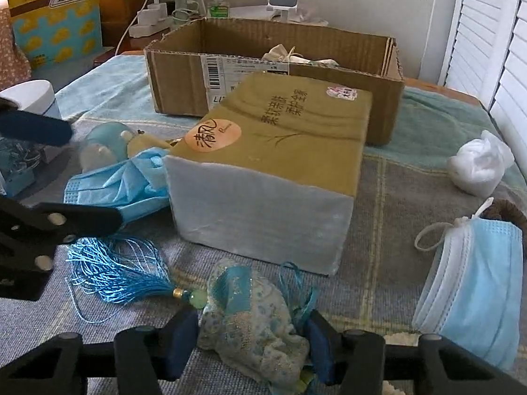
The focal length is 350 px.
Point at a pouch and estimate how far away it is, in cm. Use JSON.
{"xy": [258, 326], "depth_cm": 12.7}
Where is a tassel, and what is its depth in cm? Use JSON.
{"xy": [121, 268], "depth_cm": 18.4}
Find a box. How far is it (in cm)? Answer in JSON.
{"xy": [263, 67], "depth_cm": 25.9}
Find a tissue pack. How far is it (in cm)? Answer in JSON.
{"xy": [276, 137], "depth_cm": 17.7}
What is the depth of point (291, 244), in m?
0.18
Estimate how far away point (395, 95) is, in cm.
24.4
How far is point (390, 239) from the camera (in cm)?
20.8
